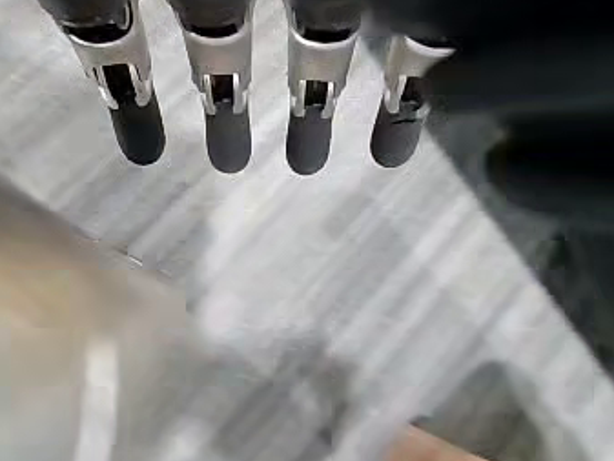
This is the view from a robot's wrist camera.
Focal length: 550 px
(1) Out of point (97, 4) and point (272, 421), which is closer in?
(1) point (272, 421)
(2) point (97, 4)
Solution: (2)
(2) Please report the distance between the lens and point (563, 323).
(1) 74.8 centimeters
(2) 43.5 centimeters
(3) 25.3 centimeters
(4) 14.7 centimeters
Solution: (1)
(3) What is the distance between the camera and point (328, 277)?
(1) 60.4 centimeters
(2) 126.6 centimeters
Solution: (1)
(4) please estimate depth for point (241, 378)
(1) 56.0 centimeters
(2) 31.1 centimeters
(3) 100.8 centimeters
Solution: (1)
(5) Say how far point (97, 4) is from point (467, 112).
(1) 6.7 centimeters
(2) 4.2 centimeters
Solution: (1)
(6) Can you measure point (556, 130) to point (328, 277)?
(1) 54.3 centimeters
(2) 33.2 centimeters
Solution: (1)
(7) How much distance separates the camera from point (467, 112)?
(1) 7.2 centimeters
(2) 2.5 centimeters
(3) 4.2 centimeters
Solution: (1)
